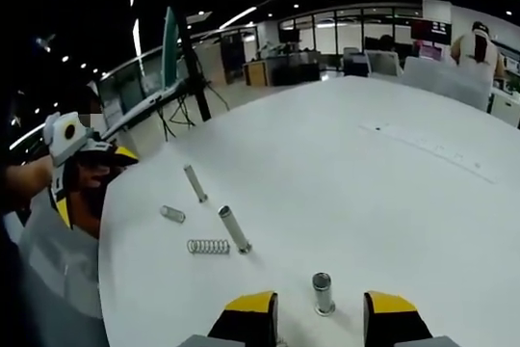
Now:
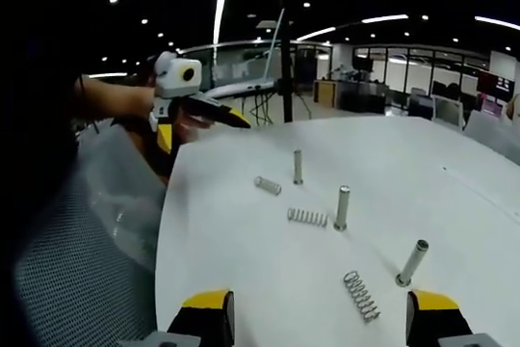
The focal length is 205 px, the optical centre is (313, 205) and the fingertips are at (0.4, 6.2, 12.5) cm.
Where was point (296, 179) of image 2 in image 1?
[200, 197]
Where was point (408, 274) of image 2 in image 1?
[326, 304]
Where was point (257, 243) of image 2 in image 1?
[167, 290]
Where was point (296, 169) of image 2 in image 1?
[194, 186]
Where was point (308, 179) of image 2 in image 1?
[215, 191]
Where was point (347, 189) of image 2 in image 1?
[227, 211]
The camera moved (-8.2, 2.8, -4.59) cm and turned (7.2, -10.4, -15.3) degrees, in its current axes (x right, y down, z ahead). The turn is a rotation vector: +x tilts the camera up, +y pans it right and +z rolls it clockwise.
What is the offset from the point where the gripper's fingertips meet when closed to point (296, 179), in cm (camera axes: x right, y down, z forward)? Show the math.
In image 1: (200, 197)
Lens distortion: too large to triangulate
Depth ~ 33.6 cm
Right of the camera = (x - centre x) * depth / focal length = (296 - 313) * 33.6 / 205 = -2.8 cm
Down from the camera = (y - centre y) * depth / focal length = (179 - 205) * 33.6 / 205 = -4.3 cm
From the fingertips = (right, down, depth) - fingertips = (-2.8, -4.3, 33.6) - (0.4, 6.2, 12.5) = (-3.2, -10.5, 21.1) cm
Would closing now pinch that exact spot? no
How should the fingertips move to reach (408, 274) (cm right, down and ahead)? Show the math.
In image 1: (326, 304)
Lens distortion: too large to triangulate
Depth ~ 17.4 cm
Right of the camera ~ 9.1 cm
Down from the camera ~ 6.6 cm
From the fingertips = (right, down, depth) - fingertips = (9.1, 6.6, 17.4) - (0.4, 6.2, 12.5) = (8.7, 0.4, 4.9) cm
Would closing now pinch that exact spot? no
